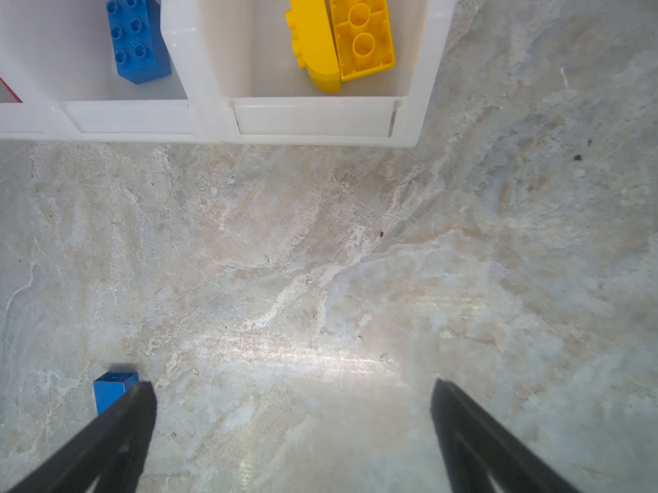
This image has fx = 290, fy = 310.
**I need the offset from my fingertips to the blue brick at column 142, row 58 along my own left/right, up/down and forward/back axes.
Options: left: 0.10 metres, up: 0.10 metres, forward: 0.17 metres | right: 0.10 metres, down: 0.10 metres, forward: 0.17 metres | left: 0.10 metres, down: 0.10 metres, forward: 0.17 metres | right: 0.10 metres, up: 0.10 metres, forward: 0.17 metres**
left: 0.10 metres, up: 0.10 metres, forward: 0.17 metres

